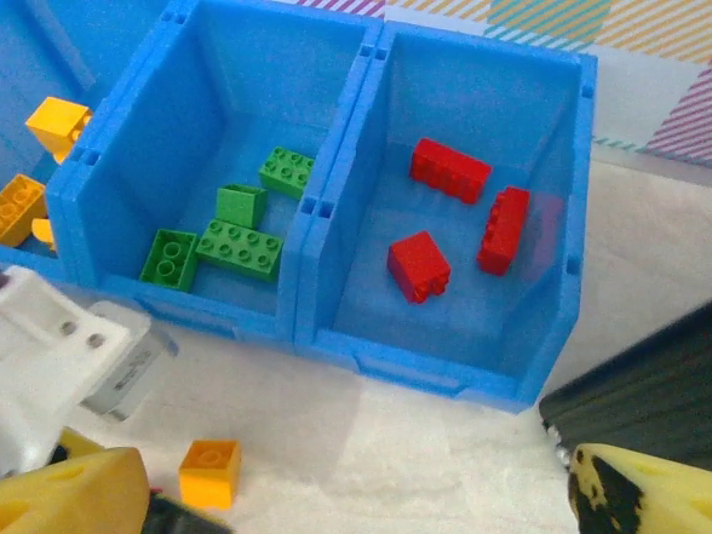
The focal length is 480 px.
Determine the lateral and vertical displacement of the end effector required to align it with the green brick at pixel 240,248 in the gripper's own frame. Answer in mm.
Left by 87 mm / down by 60 mm
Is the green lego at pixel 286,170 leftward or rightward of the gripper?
Left
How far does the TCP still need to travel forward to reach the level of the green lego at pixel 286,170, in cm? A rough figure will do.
Around 33 cm
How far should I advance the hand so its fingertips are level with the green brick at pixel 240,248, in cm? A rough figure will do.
Around 28 cm
